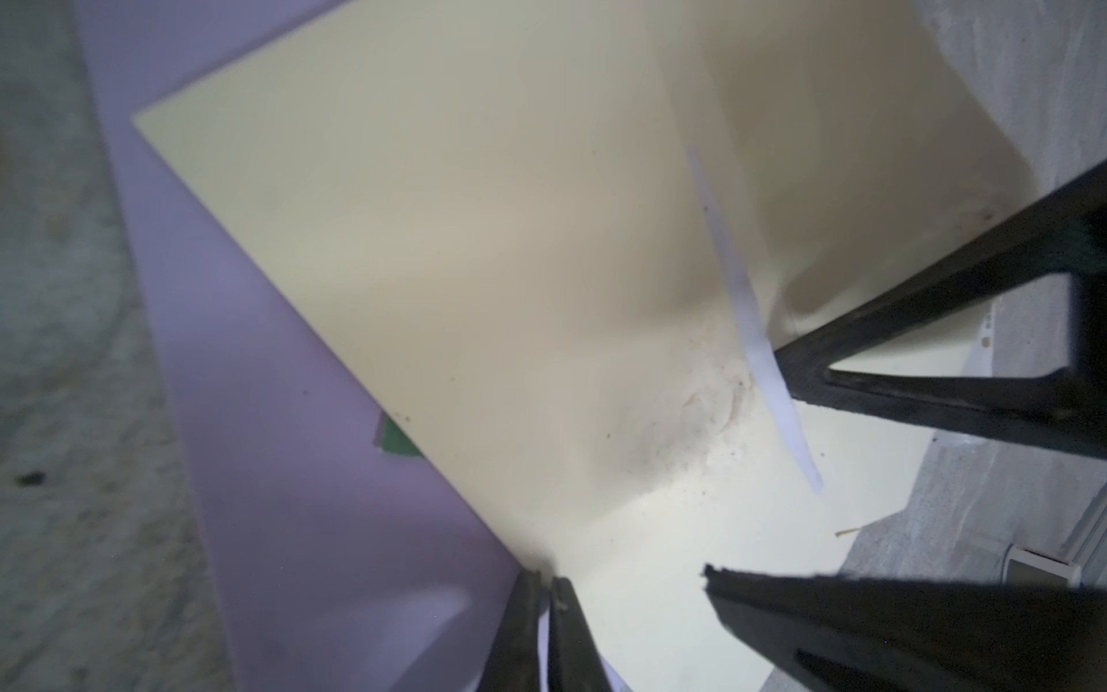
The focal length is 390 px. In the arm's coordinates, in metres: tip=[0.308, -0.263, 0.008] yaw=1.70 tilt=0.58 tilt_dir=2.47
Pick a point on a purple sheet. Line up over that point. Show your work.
Purple sheet: at (363, 575)
Going straight down, the gripper lands at: (529, 590)
Offset right in the picture: about -0.037 m
Offset up in the picture: about 0.013 m
Picture right, in the arm's axes = (cos(yaw), sin(yaw)) = (cos(1.70), sin(1.70)) = (-0.129, 0.992)
Picture up, in the arm's axes = (-sin(yaw), cos(yaw)) = (-0.992, -0.129)
Move = offset right * picture right + offset up * picture up = -0.037 * (-0.129, 0.992) + 0.013 * (-0.992, -0.129) = (-0.008, -0.038) m
Target = tip + move = (0.308, -0.263) + (-0.008, -0.038) = (0.300, -0.301) m
Length of the move = sqrt((-0.008)^2 + (-0.038)^2) = 0.039 m
Lined up to begin with (within 0.02 m)? 0.039 >= 0.02, so no
